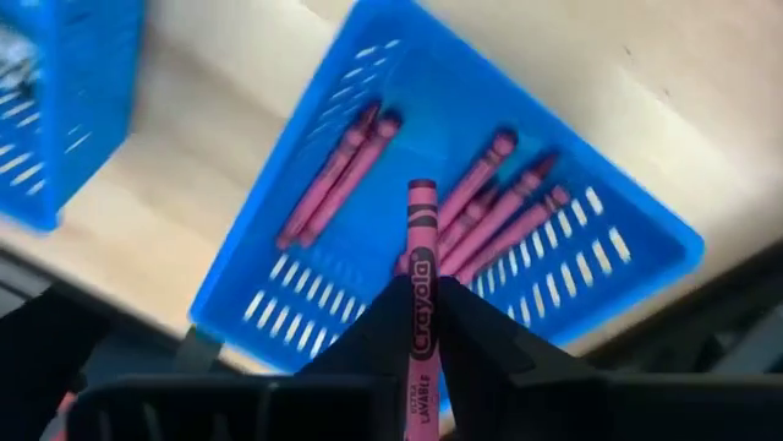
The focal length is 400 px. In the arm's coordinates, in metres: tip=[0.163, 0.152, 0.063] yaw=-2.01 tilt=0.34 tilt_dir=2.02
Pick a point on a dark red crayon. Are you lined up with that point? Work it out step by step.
Dark red crayon: at (422, 403)
Going straight down, the gripper lands at: (451, 171)
Error right in the picture ≈ 0.004 m
Error up in the picture ≈ -0.008 m
Picture right, in the arm's axes = (cos(yaw), sin(yaw)) = (cos(-2.01), sin(-2.01)) = (-0.425, -0.905)
Picture up, in the arm's axes = (-sin(yaw), cos(yaw)) = (0.905, -0.425)
Move = error right × picture right + error up × picture up = 0.004 × (-0.425, -0.905) + (-0.008) × (0.905, -0.425) = (-0.009, 0.000) m
Target = tip + move = (0.163, 0.152) + (-0.009, 0.000) = (0.154, 0.152) m
Length of the move = √((-0.009)² + 0.000²) = 0.009 m
Lined up (within 0.02 m)? 0.009 < 0.02, so yes
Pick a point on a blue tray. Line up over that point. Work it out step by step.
Blue tray: at (278, 304)
Going straight down, the gripper lands at: (451, 171)
Error right in the picture ≈ -0.072 m
Error up in the picture ≈ -0.063 m
Picture right, in the arm's axes = (cos(yaw), sin(yaw)) = (cos(-2.01), sin(-2.01)) = (-0.425, -0.905)
Picture up, in the arm's axes = (-sin(yaw), cos(yaw)) = (0.905, -0.425)
Move = error right × picture right + error up × picture up = -0.072 × (-0.425, -0.905) + (-0.063) × (0.905, -0.425) = (-0.026, 0.092) m
Target = tip + move = (0.163, 0.152) + (-0.026, 0.092) = (0.137, 0.244) m
Length of the move = √((-0.026)² + 0.092²) = 0.096 m
Lined up before moving (within 0.02 m)? 0.096 ≥ 0.02, so no
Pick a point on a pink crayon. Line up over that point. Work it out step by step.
Pink crayon: at (355, 136)
Going straight down, the gripper lands at: (451, 171)
Error right in the picture ≈ -0.038 m
Error up in the picture ≈ 0.015 m
Picture right, in the arm's axes = (cos(yaw), sin(yaw)) = (cos(-2.01), sin(-2.01)) = (-0.425, -0.905)
Picture up, in the arm's axes = (-sin(yaw), cos(yaw)) = (0.905, -0.425)
Move = error right × picture right + error up × picture up = -0.038 × (-0.425, -0.905) + 0.015 × (0.905, -0.425) = (0.030, 0.028) m
Target = tip + move = (0.163, 0.152) + (0.030, 0.028) = (0.193, 0.180) m
Length of the move = √(0.030² + 0.028²) = 0.041 m
Lined up before moving (within 0.02 m)? 0.041 ≥ 0.02, so no
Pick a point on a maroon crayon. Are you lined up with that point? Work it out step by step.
Maroon crayon: at (540, 212)
Going straight down, the gripper lands at: (451, 171)
Error right in the picture ≈ 0.038 m
Error up in the picture ≈ -0.011 m
Picture right, in the arm's axes = (cos(yaw), sin(yaw)) = (cos(-2.01), sin(-2.01)) = (-0.425, -0.905)
Picture up, in the arm's axes = (-sin(yaw), cos(yaw)) = (0.905, -0.425)
Move = error right × picture right + error up × picture up = 0.038 × (-0.425, -0.905) + (-0.011) × (0.905, -0.425) = (-0.026, -0.030) m
Target = tip + move = (0.163, 0.152) + (-0.026, -0.030) = (0.137, 0.122) m
Length of the move = √((-0.026)² + (-0.030)²) = 0.040 m
Lined up (within 0.02 m)? 0.040 ≥ 0.02, so no
